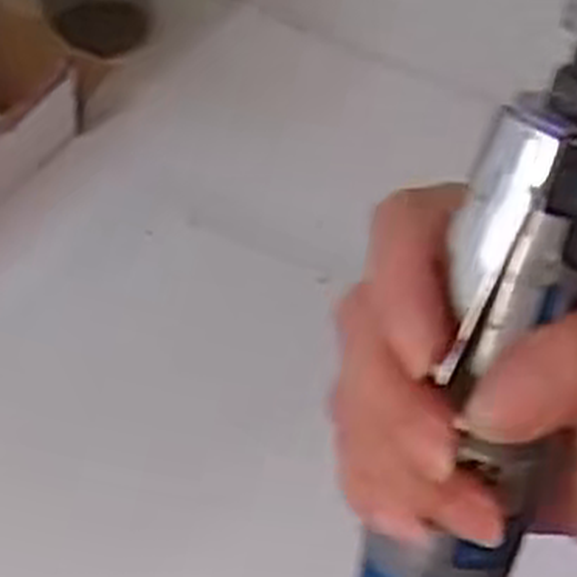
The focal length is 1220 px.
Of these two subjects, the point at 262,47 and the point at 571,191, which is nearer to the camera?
the point at 571,191

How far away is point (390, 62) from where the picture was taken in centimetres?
83.2

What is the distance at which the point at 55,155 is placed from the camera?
0.758 meters

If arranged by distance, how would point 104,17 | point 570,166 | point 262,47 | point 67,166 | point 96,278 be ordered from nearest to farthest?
1. point 570,166
2. point 96,278
3. point 67,166
4. point 262,47
5. point 104,17

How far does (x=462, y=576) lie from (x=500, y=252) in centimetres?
9.0

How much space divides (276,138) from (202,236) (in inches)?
4.93

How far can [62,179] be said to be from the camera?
2.405 ft

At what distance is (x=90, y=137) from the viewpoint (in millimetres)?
776

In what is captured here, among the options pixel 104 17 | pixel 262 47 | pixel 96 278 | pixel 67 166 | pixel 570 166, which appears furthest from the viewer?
pixel 104 17

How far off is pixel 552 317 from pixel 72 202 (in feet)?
1.584

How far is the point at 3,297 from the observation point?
0.645m

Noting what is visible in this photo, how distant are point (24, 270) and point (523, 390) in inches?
17.11

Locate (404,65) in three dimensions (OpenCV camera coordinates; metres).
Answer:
(0.079, -0.153, 0.832)

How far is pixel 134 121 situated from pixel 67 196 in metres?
0.094

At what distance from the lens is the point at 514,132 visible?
0.261 m

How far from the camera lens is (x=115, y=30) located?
0.980 metres

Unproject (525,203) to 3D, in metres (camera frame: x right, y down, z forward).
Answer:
(0.050, -0.018, 0.257)

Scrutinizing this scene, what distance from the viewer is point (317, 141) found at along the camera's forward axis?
0.771 m

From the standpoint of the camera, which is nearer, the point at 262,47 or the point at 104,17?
the point at 262,47

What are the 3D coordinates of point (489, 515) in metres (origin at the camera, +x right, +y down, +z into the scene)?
(0.047, 0.053, 0.282)

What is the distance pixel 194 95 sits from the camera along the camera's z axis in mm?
814

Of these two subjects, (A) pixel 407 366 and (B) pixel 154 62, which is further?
(B) pixel 154 62

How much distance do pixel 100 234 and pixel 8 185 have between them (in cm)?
7.0
